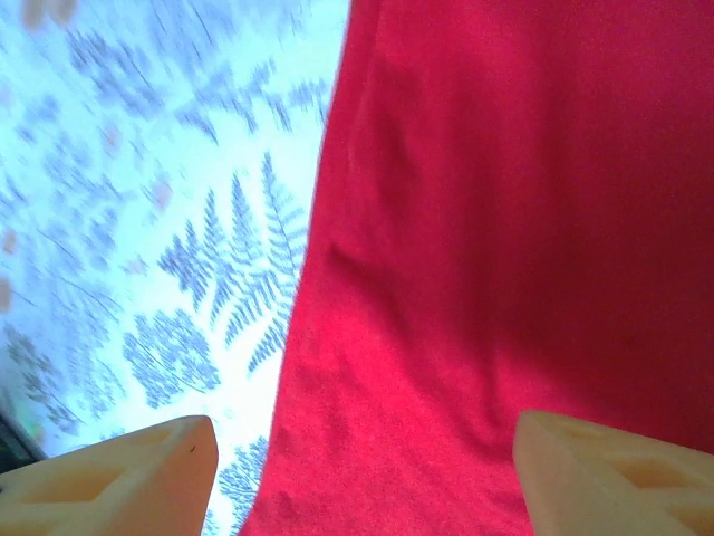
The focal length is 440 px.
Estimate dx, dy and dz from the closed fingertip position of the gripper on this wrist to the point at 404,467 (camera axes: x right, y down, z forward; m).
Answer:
(0.014, 0.034, 0.058)

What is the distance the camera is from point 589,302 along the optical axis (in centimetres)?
12.6

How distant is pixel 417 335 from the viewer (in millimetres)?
150

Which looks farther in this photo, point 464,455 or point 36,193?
point 36,193

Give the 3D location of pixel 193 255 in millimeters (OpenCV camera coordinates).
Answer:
(-83, -6, 215)

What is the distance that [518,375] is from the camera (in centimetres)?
13.5

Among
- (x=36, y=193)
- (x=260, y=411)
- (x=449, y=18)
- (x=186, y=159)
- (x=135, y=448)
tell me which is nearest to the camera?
(x=135, y=448)

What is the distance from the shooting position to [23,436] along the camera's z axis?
11.64 inches

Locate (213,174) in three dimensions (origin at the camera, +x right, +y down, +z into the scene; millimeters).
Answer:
(-71, -45, 209)

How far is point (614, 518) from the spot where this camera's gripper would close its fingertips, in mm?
48

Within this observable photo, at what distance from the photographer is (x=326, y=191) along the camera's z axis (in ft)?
0.561

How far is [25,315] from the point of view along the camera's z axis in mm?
295

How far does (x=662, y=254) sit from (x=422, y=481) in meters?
0.103

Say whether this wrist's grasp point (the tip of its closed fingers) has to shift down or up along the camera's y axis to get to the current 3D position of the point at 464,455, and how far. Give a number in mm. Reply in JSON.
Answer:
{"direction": "down", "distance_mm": 26}

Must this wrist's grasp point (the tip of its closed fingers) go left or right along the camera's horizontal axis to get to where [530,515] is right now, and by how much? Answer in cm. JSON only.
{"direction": "right", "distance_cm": 3.4}

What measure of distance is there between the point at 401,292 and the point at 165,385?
146 mm

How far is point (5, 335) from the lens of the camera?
1.015 ft

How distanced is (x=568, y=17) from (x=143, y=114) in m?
0.209

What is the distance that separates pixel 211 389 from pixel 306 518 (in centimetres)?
7.5

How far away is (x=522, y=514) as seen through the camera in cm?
13.2

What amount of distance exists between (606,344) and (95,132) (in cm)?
28.3

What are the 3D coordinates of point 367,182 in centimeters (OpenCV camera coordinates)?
(0.3, -3.1, 16.0)

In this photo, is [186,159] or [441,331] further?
[186,159]

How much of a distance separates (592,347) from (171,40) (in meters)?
0.239

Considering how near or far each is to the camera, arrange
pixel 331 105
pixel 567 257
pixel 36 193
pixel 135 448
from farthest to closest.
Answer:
pixel 36 193, pixel 331 105, pixel 567 257, pixel 135 448

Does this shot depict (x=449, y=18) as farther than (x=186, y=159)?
No

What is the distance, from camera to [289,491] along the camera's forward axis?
172 millimetres
